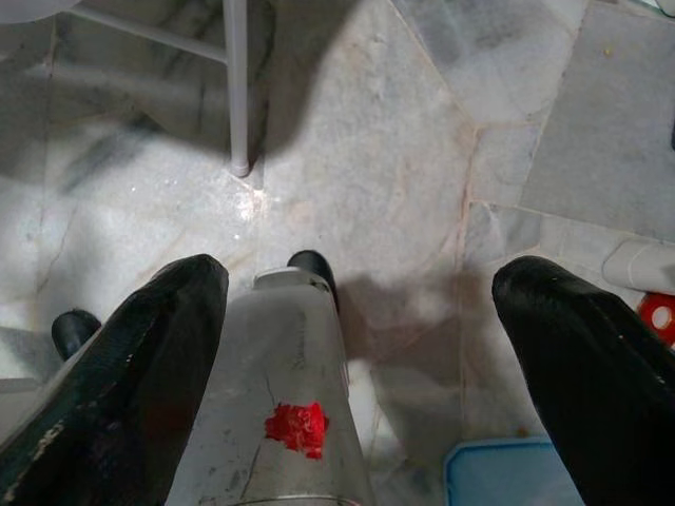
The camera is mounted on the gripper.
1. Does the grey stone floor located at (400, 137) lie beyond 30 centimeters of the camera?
Yes.
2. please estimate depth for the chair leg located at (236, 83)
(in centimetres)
Approx. 43.7 centimeters.
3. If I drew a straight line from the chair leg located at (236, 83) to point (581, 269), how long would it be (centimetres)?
Approx. 53.8 centimeters.
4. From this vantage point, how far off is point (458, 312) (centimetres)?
Approx. 61.9 centimeters.
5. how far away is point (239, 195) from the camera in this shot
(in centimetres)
Approx. 59.5 centimeters.
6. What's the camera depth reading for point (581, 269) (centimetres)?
Approx. 62.5 centimeters.
